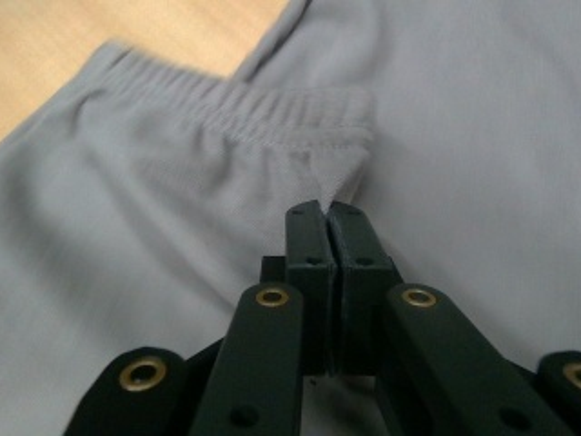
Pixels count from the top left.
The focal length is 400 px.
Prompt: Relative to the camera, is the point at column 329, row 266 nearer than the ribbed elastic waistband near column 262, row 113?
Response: Yes

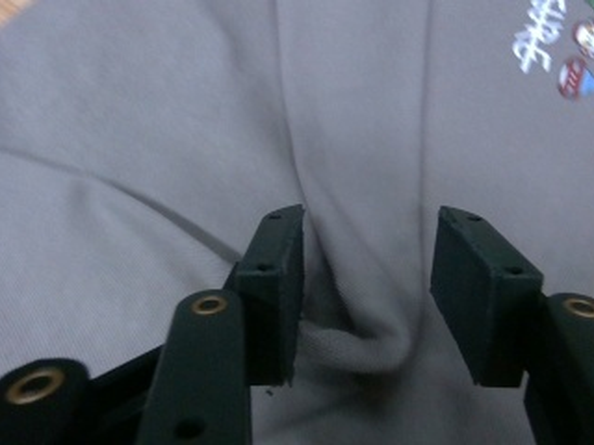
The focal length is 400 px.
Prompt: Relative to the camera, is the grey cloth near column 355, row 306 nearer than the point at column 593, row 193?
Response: Yes

